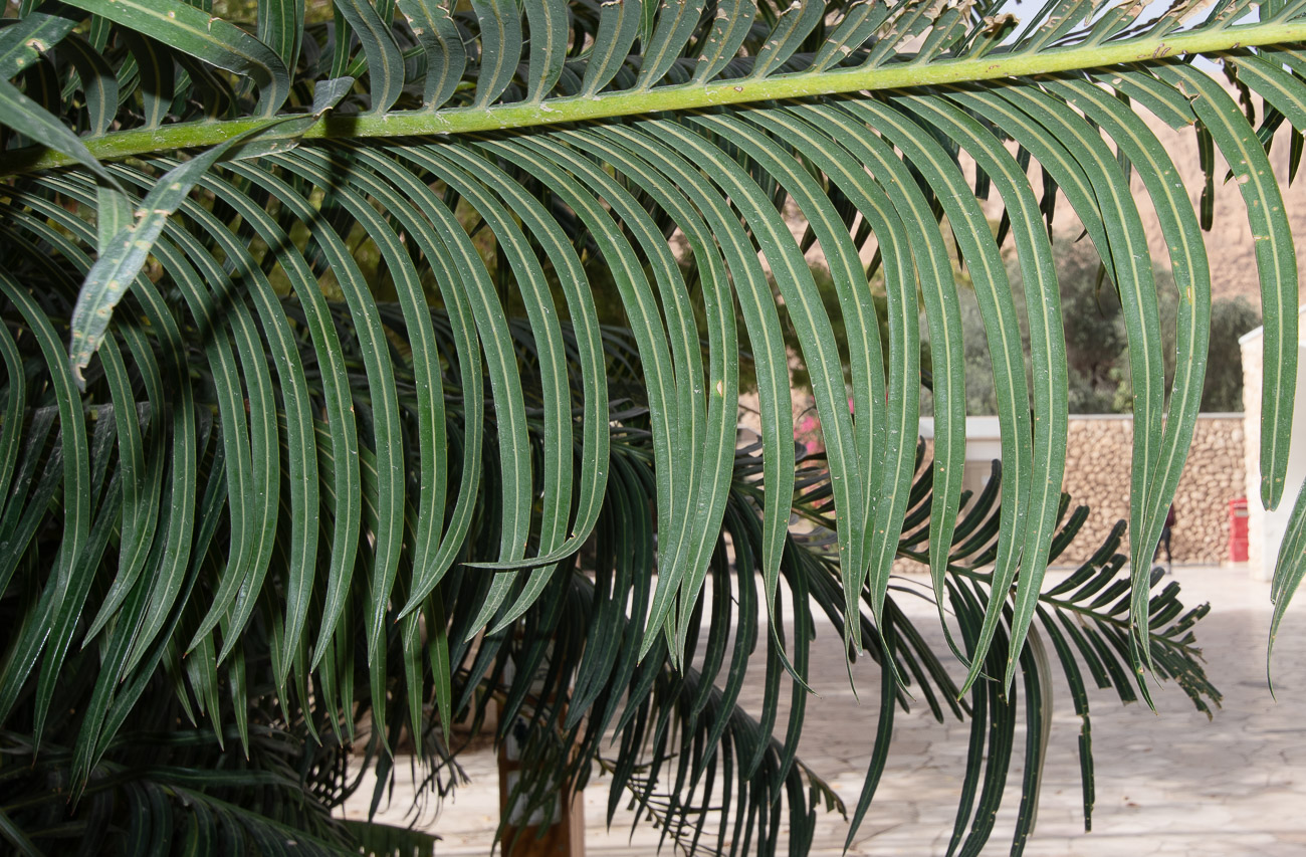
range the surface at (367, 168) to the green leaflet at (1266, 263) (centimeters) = 43
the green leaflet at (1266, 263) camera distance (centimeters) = 75
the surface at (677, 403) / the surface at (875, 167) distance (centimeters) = 15
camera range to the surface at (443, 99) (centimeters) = 77
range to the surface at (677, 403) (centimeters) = 77
